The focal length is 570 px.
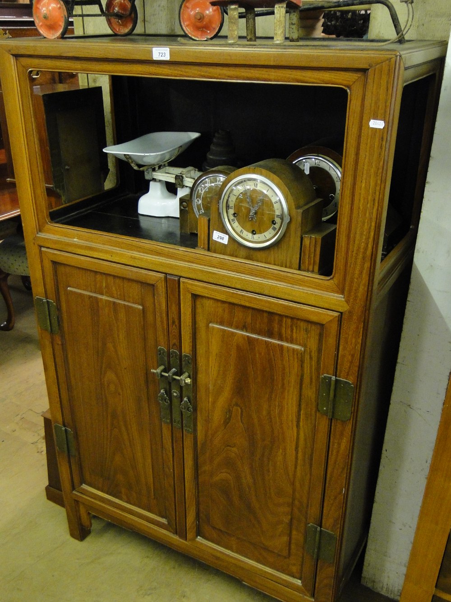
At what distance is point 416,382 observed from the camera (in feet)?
5.09

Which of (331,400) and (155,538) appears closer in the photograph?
(331,400)

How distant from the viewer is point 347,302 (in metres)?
1.21

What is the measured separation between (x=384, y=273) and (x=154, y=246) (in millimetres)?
570

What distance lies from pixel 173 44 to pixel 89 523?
1614 millimetres

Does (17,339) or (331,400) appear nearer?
(331,400)

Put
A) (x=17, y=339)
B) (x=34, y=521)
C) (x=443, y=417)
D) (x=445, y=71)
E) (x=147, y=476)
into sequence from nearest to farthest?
(x=443, y=417) → (x=445, y=71) → (x=147, y=476) → (x=34, y=521) → (x=17, y=339)

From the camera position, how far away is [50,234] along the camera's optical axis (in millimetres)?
1582

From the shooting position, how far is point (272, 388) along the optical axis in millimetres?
1410

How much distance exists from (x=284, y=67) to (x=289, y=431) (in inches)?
33.7

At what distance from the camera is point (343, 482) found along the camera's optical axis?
141cm

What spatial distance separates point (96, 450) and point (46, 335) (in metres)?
0.41

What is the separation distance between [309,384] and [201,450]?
1.46 feet

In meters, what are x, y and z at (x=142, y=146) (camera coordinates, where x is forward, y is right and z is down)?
(1.75, -0.26, -0.48)

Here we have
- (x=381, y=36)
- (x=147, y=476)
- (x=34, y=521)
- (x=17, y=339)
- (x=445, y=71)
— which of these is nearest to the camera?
(x=445, y=71)

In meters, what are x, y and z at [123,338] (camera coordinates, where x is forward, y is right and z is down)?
(1.60, -0.29, 0.10)

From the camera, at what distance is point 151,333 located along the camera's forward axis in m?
1.54

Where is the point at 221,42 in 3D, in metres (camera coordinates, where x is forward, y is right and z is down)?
(1.25, -0.01, -0.57)

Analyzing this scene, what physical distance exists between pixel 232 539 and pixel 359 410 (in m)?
0.64

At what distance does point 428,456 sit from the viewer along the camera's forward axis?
63.7 inches

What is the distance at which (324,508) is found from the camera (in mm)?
1466

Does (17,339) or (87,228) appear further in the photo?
(17,339)

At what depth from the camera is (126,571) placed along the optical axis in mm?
1918
